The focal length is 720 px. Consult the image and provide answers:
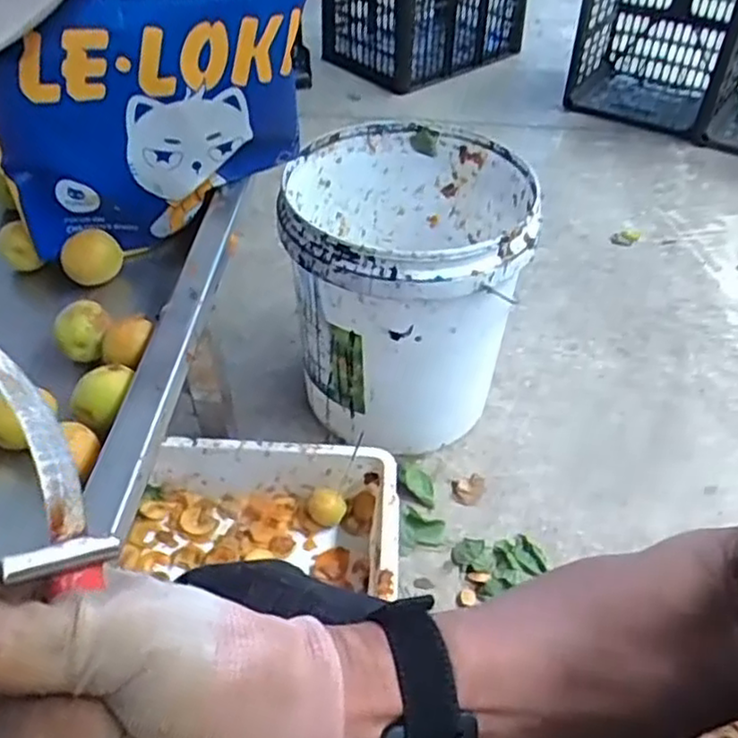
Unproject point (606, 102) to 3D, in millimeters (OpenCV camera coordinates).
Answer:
(847, -949, 2551)

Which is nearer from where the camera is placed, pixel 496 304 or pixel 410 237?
pixel 496 304

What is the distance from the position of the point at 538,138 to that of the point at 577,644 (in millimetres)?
2030

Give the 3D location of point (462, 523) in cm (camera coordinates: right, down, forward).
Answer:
(12.2, 20.2, 93.6)

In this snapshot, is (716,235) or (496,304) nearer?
(496,304)

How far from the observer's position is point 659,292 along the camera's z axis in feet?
4.60

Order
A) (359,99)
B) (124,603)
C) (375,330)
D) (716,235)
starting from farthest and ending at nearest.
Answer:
(359,99), (716,235), (375,330), (124,603)

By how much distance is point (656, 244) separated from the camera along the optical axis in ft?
5.09

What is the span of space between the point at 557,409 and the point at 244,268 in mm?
682

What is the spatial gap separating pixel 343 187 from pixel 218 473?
429mm

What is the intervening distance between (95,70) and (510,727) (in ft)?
1.60

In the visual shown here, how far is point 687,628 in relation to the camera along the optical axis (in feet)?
0.91

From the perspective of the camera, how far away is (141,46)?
50.6 centimetres

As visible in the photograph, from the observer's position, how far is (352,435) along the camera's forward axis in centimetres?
101.2

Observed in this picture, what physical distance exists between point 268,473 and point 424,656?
68.8cm

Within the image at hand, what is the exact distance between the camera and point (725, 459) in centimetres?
106.5

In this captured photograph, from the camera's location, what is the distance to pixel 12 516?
0.51m

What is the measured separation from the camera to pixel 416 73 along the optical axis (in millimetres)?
2093

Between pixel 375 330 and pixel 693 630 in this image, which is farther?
pixel 375 330

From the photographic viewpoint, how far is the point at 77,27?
1.616ft

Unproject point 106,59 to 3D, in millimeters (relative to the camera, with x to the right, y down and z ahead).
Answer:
(-186, -218, 506)

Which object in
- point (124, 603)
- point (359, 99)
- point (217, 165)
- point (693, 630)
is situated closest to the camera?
point (124, 603)

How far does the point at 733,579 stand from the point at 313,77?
183.5 cm
